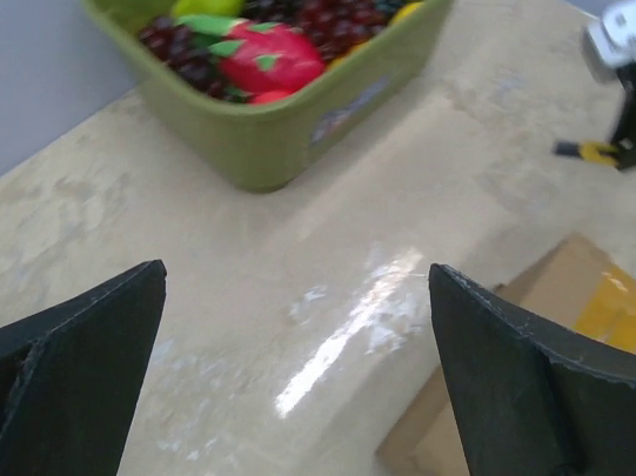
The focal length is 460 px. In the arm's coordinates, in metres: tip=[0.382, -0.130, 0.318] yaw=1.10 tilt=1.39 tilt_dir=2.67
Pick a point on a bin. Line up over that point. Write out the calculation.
Bin: at (259, 146)
Going straight down, the gripper lands at: (306, 404)
Gap right in the picture ~ -0.043 m
Gap up in the picture ~ 0.200 m
Picture right, in the arm's axes = (cos(yaw), sin(yaw)) = (cos(1.10), sin(1.10)) = (0.454, 0.891)
Picture up, in the arm's axes = (-sin(yaw), cos(yaw)) = (-0.891, 0.454)
Move = gap right * picture right + gap up * picture up = -0.043 * (0.454, 0.891) + 0.200 * (-0.891, 0.454) = (-0.198, 0.052) m
Target = tip + move = (0.382, -0.130) + (-0.198, 0.052) = (0.184, -0.078) m
Length of the move = sqrt((-0.198)**2 + 0.052**2) = 0.205 m
Lined up already (within 0.02 m)? 0.205 >= 0.02, so no
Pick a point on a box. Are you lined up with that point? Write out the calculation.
Box: at (575, 287)
Going straight down, the gripper lands at: (306, 404)
Gap right in the picture ~ 0.194 m
Gap up in the picture ~ 0.060 m
Picture right, in the arm's axes = (cos(yaw), sin(yaw)) = (cos(1.10), sin(1.10)) = (0.454, 0.891)
Picture up, in the arm's axes = (-sin(yaw), cos(yaw)) = (-0.891, 0.454)
Move = gap right * picture right + gap up * picture up = 0.194 * (0.454, 0.891) + 0.060 * (-0.891, 0.454) = (0.035, 0.200) m
Target = tip + move = (0.382, -0.130) + (0.035, 0.200) = (0.417, 0.070) m
Length of the move = sqrt(0.035**2 + 0.200**2) = 0.203 m
Lined up (within 0.02 m)? 0.203 >= 0.02, so no
